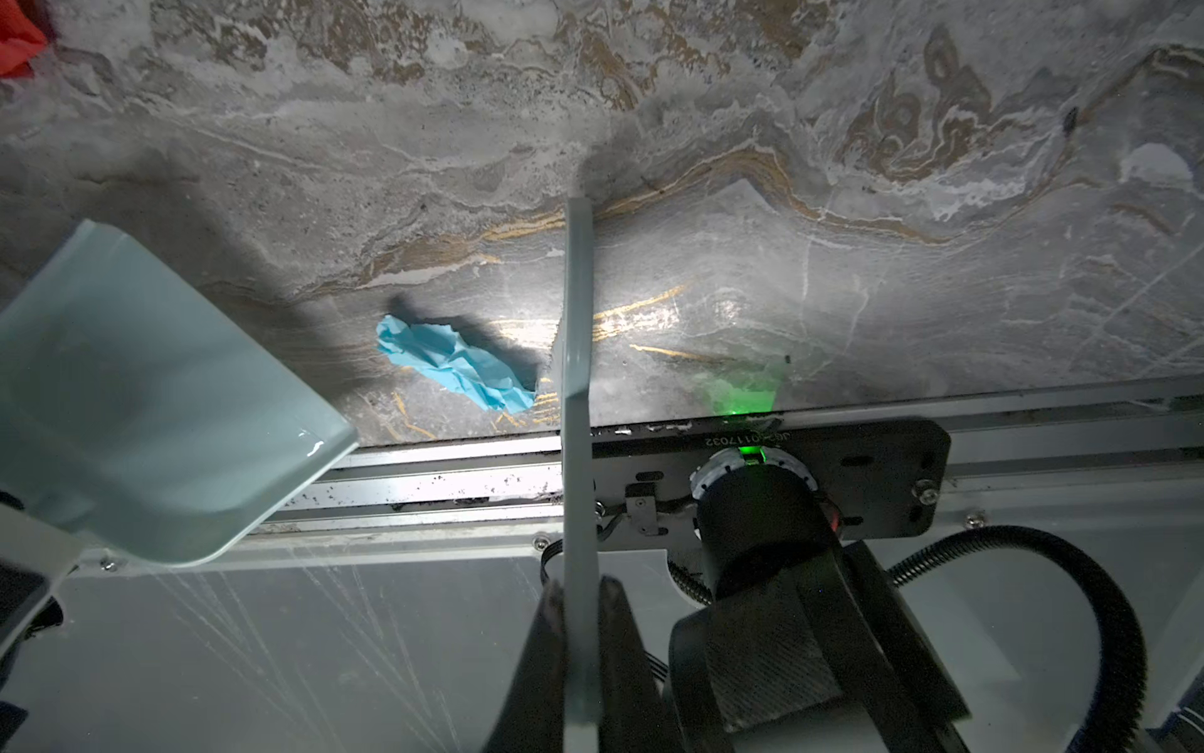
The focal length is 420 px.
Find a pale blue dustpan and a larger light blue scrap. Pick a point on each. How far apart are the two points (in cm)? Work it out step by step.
Pale blue dustpan: pixel (165, 435), depth ≈ 22.0 cm
Larger light blue scrap: pixel (433, 349), depth ≈ 21.7 cm
Gap across the image ≈ 14.8 cm
Depth gap = 22.0 - 21.7 = 0.3 cm
Distance = sqrt(gap across the image^2 + depth gap^2) = sqrt(14.8^2 + 0.3^2) = 14.8 cm
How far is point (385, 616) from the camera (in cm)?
32.6
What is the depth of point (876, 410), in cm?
22.2
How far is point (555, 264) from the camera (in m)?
0.206
